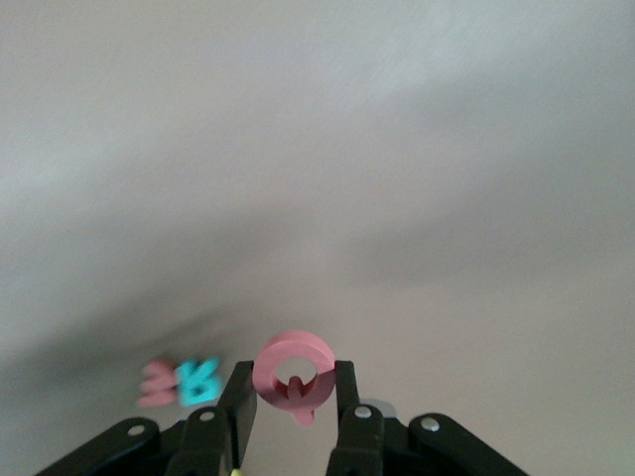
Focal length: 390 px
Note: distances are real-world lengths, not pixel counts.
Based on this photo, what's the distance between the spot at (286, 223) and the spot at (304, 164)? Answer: Straight line: 4.2 centimetres.
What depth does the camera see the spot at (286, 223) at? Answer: 26.7 centimetres, roughly.
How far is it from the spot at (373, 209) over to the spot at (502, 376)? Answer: Roughly 17.6 centimetres.
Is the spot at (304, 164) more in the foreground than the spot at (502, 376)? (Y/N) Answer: Y
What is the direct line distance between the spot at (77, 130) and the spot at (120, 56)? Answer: 5.4 centimetres or so.
